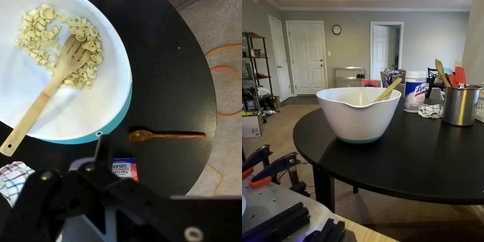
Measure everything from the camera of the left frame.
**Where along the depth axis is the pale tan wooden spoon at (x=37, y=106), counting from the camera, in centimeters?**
50.4 cm

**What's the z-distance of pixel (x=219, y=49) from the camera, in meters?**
1.361 m

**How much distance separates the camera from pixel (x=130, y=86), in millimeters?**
452 mm

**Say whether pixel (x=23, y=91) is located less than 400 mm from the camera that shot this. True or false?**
false

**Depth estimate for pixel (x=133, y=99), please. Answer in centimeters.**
65.5 cm

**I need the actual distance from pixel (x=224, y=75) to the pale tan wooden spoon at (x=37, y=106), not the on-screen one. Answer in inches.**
49.5 in

